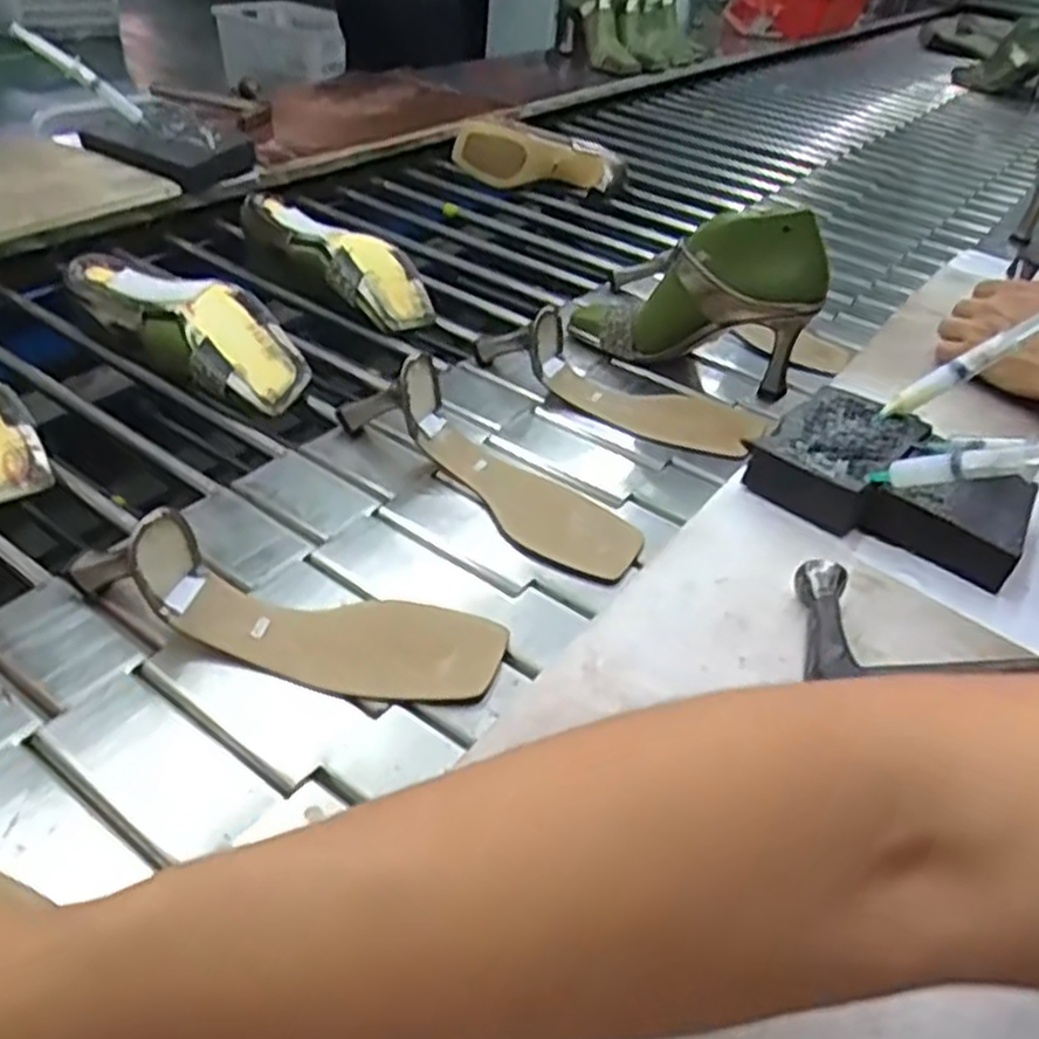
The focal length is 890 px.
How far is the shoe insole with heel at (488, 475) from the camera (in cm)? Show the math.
Edge pixels: (380, 390), (614, 584)
Real size ~ 21.7 cm
Apparent size = sqrt((614 - 380)**2 + (584 - 390)**2) = 304 px
Distance = focal length * real size / apparent size = 890 * 21.7 / 304 = 63.5 cm
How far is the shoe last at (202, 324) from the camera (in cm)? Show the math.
Edge pixels: (64, 272), (311, 377)
Real size ~ 22.1 cm
Apparent size = sqrt((311 - 64)**2 + (377 - 272)**2) = 268 px
Distance = focal length * real size / apparent size = 890 * 22.1 / 268 = 73.4 cm
